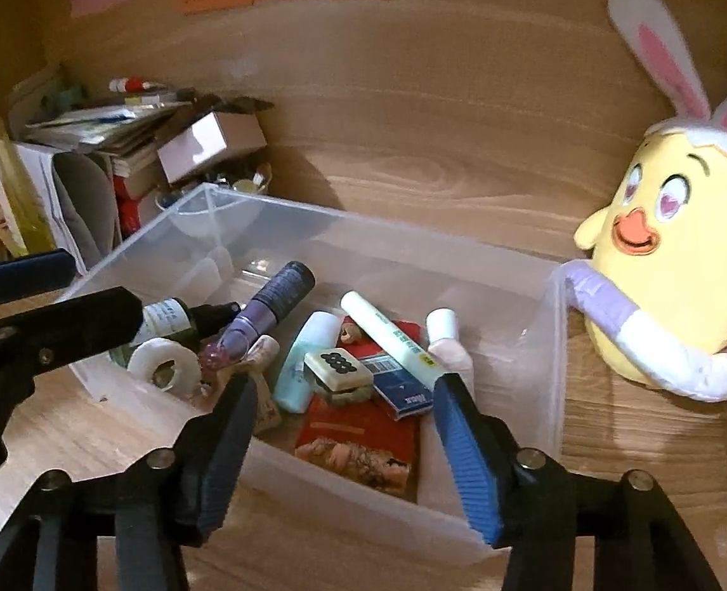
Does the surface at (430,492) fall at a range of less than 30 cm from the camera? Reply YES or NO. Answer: YES.
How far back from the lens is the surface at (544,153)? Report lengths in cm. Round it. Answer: Maybe 28 cm.
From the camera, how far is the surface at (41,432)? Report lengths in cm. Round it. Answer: I'd say 19 cm.
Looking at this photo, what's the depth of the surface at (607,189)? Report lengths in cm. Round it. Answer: About 28 cm.
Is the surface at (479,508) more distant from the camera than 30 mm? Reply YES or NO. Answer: YES.
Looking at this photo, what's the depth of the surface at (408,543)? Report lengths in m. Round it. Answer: Maybe 0.15 m.
